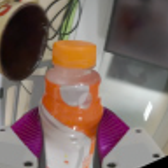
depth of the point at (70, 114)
approx. 10.9cm
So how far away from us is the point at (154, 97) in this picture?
approx. 44.8cm
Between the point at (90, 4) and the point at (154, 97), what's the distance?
approx. 35.5cm
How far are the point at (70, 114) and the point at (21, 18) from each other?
approx. 13.7cm
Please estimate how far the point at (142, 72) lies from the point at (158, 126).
approx. 20.2cm
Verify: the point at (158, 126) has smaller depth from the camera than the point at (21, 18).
no
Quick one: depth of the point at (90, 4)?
approx. 41.9cm
